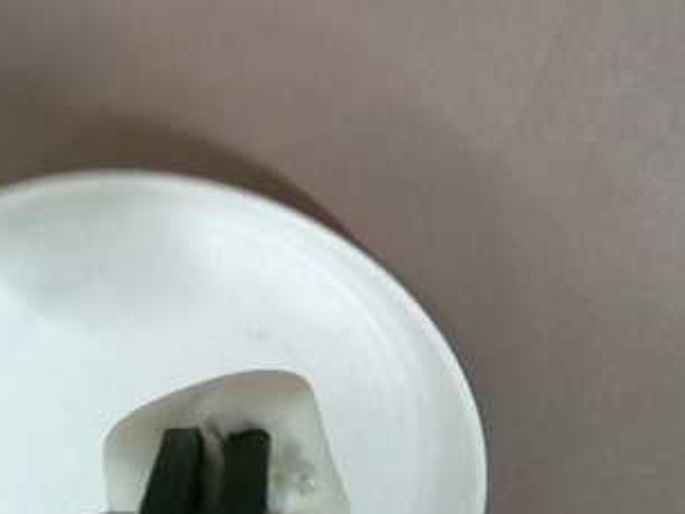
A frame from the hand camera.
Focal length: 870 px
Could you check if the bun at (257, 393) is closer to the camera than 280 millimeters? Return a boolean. true
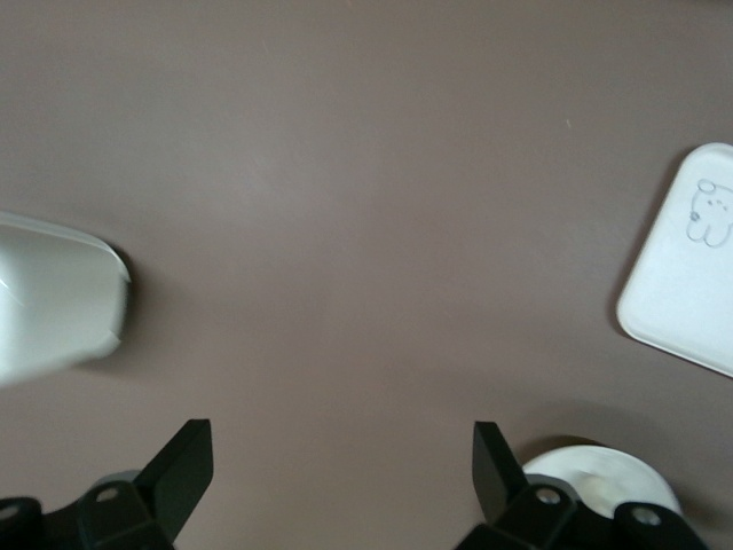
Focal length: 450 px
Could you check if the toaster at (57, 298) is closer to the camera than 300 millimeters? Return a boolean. false
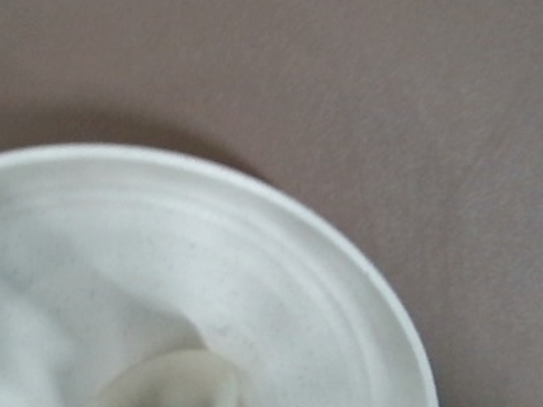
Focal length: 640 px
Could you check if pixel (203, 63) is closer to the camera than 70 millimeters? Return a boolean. false
